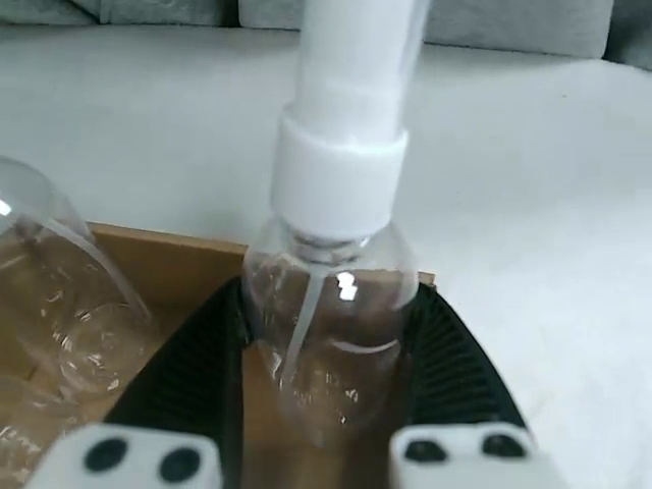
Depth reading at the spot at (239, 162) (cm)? 26.0 cm
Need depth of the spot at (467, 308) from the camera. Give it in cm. 20.2 cm
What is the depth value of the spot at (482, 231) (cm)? 22.7 cm
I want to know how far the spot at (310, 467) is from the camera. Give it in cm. 16.3 cm
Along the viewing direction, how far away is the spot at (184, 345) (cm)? 10.7 cm
